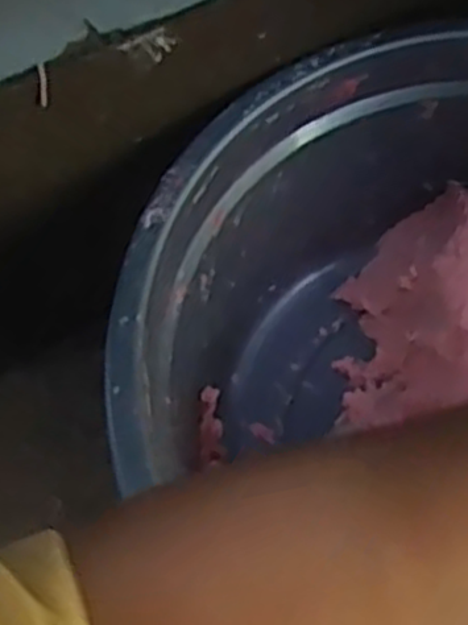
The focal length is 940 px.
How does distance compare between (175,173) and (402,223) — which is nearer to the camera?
(175,173)

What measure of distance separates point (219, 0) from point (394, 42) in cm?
12.3

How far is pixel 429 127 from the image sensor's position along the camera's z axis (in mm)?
575

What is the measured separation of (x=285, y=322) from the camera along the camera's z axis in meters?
0.620

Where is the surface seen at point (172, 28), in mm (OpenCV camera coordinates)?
(-30, -136, 441)

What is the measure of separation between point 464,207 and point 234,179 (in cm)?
17.4

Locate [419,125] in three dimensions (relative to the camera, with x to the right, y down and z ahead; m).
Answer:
(0.116, -0.116, 0.572)

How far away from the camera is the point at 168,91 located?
47.6 cm

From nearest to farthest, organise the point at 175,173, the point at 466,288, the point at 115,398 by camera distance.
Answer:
the point at 115,398 → the point at 175,173 → the point at 466,288

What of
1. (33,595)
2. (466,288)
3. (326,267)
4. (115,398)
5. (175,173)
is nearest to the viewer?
(33,595)

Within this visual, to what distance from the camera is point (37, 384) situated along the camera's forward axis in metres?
0.614

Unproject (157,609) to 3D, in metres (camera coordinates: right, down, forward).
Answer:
(-0.020, 0.077, 0.259)

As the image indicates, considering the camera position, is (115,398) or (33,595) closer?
(33,595)

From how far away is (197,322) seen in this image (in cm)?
52.1

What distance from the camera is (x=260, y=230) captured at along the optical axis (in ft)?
1.831

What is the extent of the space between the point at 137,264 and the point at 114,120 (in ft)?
0.257

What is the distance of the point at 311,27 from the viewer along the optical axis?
49.4 centimetres

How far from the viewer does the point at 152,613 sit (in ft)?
0.849

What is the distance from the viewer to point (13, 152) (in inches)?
17.85

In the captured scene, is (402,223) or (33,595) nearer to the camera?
(33,595)

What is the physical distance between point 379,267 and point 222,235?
154mm

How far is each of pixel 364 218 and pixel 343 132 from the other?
0.087m

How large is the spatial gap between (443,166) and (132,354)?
0.289 metres
